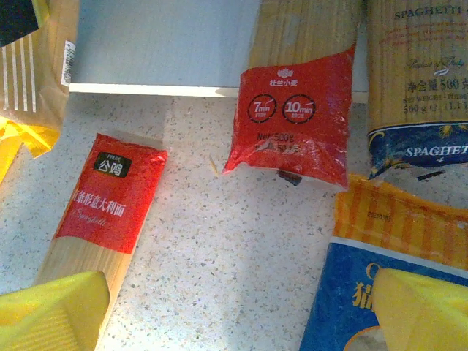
Q1. Approaching the red pack at (110, 205) to sweep it apart from the blue pack at (417, 96): come at it from the left or right, in camera terms?
A1. Right

Q2. In the camera's image, would moving the blue pack at (417, 96) straight to the right head it toward the red pack at (110, 205)?
A2. No

Q3. Moving at the same steady speed straight from the camera, which could the gripper reach first, the blue pack at (417, 96) or the red pack at (110, 205)?
A3. The blue pack

